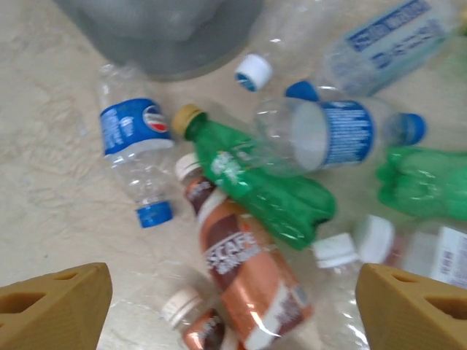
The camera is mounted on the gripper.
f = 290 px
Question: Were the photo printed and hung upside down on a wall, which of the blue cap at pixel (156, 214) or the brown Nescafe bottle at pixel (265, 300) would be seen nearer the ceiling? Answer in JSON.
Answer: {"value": "the brown Nescafe bottle"}

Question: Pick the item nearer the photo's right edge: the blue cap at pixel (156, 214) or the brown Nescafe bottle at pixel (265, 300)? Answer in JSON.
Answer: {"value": "the brown Nescafe bottle"}

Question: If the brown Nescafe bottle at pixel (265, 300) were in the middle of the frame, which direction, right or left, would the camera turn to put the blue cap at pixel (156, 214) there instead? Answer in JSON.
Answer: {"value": "left"}

